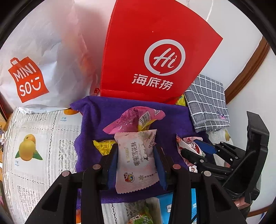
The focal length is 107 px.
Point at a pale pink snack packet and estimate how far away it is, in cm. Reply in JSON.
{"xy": [136, 160], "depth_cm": 10.1}
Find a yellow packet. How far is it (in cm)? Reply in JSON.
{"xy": [103, 146], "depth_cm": 18.3}
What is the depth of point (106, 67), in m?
0.176
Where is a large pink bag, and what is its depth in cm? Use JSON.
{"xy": [131, 118], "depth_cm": 19.1}
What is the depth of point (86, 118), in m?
0.191
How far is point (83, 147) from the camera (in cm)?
16.2
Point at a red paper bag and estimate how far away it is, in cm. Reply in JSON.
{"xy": [155, 56], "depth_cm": 16.8}
